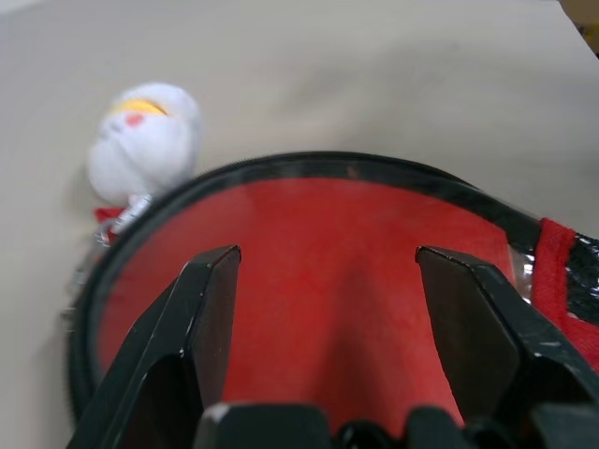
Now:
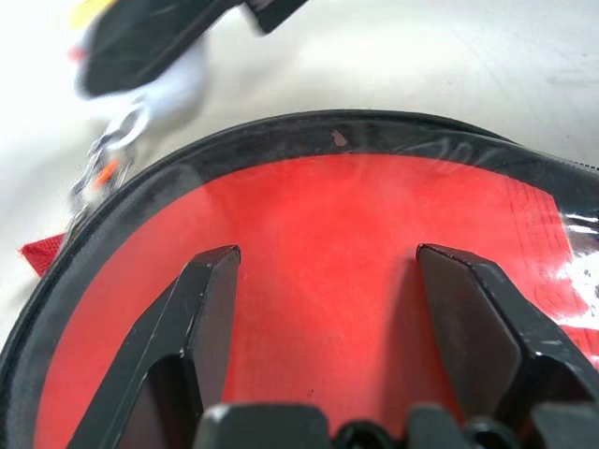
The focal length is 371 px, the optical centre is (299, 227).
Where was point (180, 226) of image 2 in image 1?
[220, 217]
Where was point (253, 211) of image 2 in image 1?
[277, 215]
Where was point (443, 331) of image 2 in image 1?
on the gripper
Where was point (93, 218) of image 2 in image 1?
[158, 199]
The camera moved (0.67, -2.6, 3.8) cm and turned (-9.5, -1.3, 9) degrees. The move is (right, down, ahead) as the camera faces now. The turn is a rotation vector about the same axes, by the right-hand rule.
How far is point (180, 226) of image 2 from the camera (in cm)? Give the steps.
Same point in image 1: (220, 217)
Lens distortion: small
Corrected for the turn = (220, 217) rotated by (9.5, 1.3, -9) degrees = (222, 167)
Disparity in y = 167 - 226 = -59 px
Pixels from centre = 167 - 227 = -60 px
Depth = (focal length * move down - pixels from centre * move ahead) / disparity = (371 * (-2.6) - (-60) * 3.8) / (-59) = (-964.6 - (-228)) / (-59) = -736.6 / (-59) = 12.5 cm
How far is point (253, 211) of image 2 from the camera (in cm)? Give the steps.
Same point in image 1: (277, 215)
Lens distortion: small
Corrected for the turn = (277, 215) rotated by (9.5, 1.3, -9) degrees = (279, 156)
Disparity in y = 156 - 211 = -55 px
Pixels from centre = 156 - 227 = -71 px
Depth = (focal length * move down - pixels from centre * move ahead) / disparity = (371 * (-2.6) - (-71) * 3.8) / (-55) = (-964.6 - (-269.8)) / (-55) = -694.8 / (-55) = 12.6 cm
